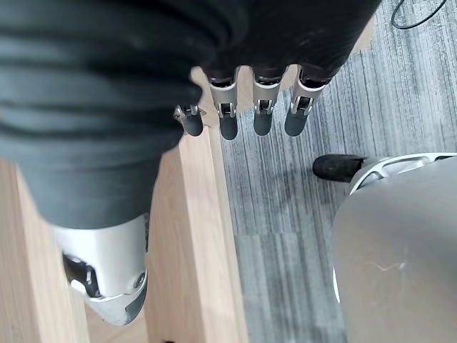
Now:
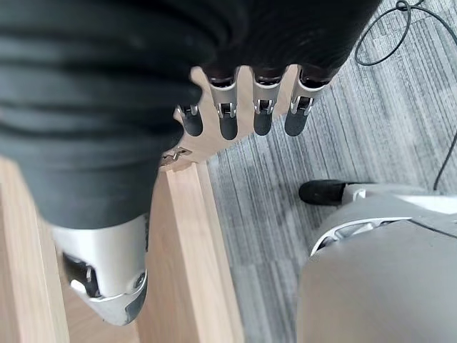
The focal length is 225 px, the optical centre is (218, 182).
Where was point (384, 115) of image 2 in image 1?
[414, 89]
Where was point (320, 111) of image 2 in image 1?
[346, 80]
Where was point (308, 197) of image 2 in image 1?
[322, 171]
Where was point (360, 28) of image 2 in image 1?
on the gripper
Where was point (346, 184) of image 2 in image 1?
[364, 159]
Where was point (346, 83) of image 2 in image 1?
[378, 50]
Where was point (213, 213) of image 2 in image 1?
[222, 182]
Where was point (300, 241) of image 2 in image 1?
[307, 215]
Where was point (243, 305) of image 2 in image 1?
[245, 272]
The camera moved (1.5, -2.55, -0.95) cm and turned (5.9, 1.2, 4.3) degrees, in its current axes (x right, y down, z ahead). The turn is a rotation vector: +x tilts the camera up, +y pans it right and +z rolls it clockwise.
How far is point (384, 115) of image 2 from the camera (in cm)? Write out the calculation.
In image 1: (414, 89)
Lens distortion: small
Without the rotation = (414, 89) rotated by (-5.9, -1.2, -4.3) degrees = (392, 103)
Parallax in y = 103 - 115 = -12 px
Pixels from centre = 103 - 182 = -79 px
Depth = (focal length * move down - pixels from centre * move ahead) / parallax = (225 * (-2.55) - (-79) * (-0.95)) / (-12) = (-573.75 - 75.05) / (-12) = -648.8 / (-12) = 54.1 cm
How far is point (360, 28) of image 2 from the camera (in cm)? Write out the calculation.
In image 1: it moves with the camera, so can't triangulate
Depth by eye ~ 7.5 cm
